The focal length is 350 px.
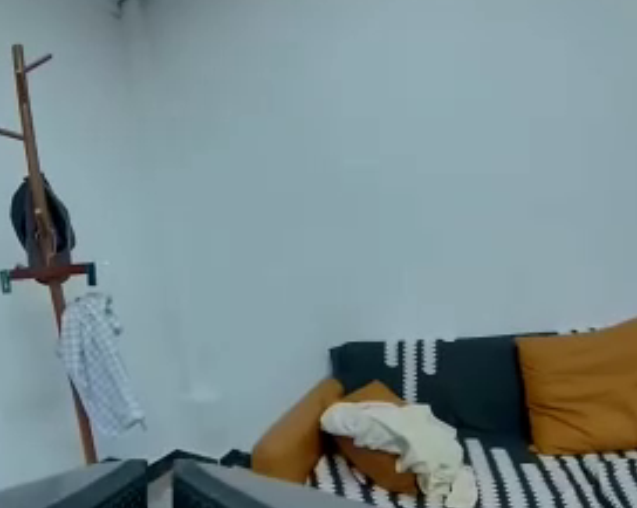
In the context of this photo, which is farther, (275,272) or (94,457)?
(275,272)

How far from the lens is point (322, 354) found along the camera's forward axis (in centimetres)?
145.4

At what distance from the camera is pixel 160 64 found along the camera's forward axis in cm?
168.9

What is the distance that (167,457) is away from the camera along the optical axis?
1.469 meters

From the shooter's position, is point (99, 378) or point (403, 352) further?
point (403, 352)

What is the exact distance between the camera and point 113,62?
63.95 inches

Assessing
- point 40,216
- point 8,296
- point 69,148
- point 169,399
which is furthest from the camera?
point 169,399

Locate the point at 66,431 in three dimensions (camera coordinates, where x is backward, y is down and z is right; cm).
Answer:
(-99.7, 68.7, -89.8)

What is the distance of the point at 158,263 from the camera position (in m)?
1.652

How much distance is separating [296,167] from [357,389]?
34.85 inches

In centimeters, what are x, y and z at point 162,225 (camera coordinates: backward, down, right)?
(-167.6, -15.7, -76.1)

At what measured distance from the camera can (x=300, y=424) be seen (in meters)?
0.961

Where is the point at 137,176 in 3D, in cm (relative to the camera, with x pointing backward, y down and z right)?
(-162.4, -41.8, -87.6)

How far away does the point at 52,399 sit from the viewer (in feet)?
3.191

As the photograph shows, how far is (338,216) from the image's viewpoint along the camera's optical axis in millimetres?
1441

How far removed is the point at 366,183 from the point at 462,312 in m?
0.562

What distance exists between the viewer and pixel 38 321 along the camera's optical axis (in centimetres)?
98.5

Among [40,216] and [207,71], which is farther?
[207,71]

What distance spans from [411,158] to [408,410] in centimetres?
84.6

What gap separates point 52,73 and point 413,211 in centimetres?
163.1

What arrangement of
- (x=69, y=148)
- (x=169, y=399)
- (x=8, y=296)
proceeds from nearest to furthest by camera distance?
(x=8, y=296) < (x=69, y=148) < (x=169, y=399)

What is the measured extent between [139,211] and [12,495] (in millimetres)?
1760

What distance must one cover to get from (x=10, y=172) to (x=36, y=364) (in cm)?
76.1
